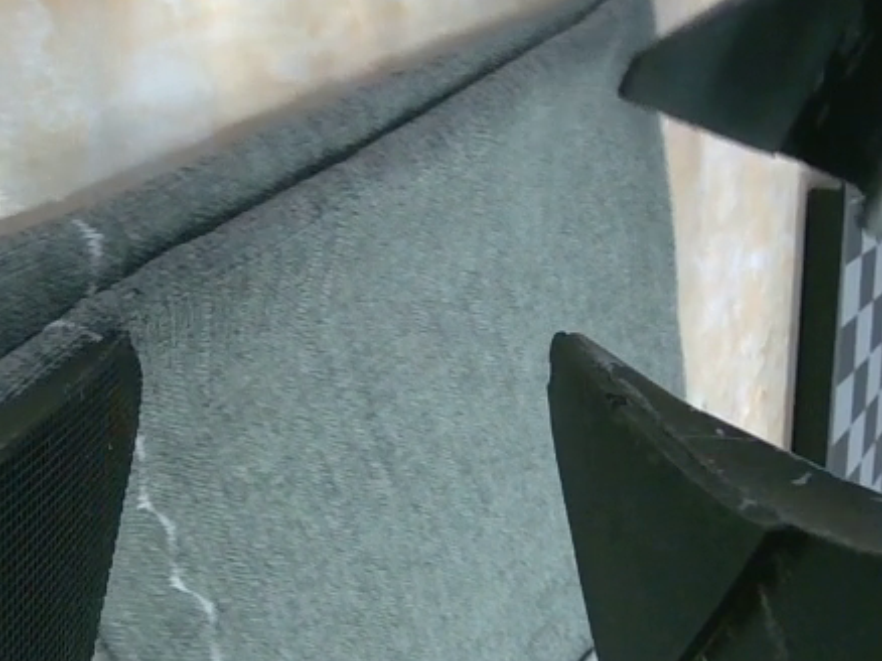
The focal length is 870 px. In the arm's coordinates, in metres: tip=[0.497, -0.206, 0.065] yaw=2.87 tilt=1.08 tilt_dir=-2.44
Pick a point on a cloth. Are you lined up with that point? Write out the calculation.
Cloth: at (345, 587)
Going straight down, the gripper lands at: (190, 329)
Gap right in the image ≈ 0.054 m
Gap up in the image ≈ -0.074 m
Image right, in the arm's axes = (cos(yaw), sin(yaw)) = (cos(2.87), sin(2.87)) = (-0.963, 0.268)
Image up, in the arm's axes = (-sin(yaw), cos(yaw)) = (-0.268, -0.963)
Move = gap right × image right + gap up × image up = 0.054 × (-0.963, 0.268) + (-0.074) × (-0.268, -0.963) = (-0.032, 0.086) m
Target = tip + move = (0.497, -0.206) + (-0.032, 0.086) = (0.465, -0.120) m
Length of the move = √((-0.032)² + 0.086²) = 0.092 m
Lined up (within 0.02 m)? 0.092 ≥ 0.02, so no
